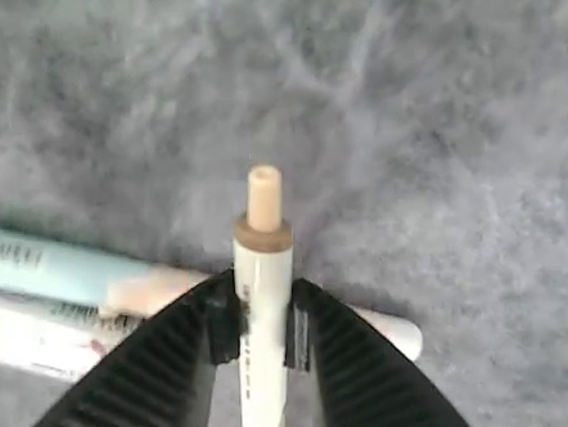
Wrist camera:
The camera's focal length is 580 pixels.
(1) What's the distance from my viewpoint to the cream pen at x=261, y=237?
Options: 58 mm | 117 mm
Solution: 117 mm
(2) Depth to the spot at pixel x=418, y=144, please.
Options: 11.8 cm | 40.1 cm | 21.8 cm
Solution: 11.8 cm
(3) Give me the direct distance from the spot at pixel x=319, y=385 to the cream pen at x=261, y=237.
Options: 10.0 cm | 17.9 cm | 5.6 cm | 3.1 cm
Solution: 3.1 cm
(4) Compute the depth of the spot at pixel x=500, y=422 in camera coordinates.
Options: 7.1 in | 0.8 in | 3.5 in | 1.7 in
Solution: 7.1 in
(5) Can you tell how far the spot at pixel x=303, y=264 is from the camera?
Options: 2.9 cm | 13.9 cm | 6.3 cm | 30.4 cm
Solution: 13.9 cm
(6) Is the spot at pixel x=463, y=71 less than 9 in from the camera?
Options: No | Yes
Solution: Yes
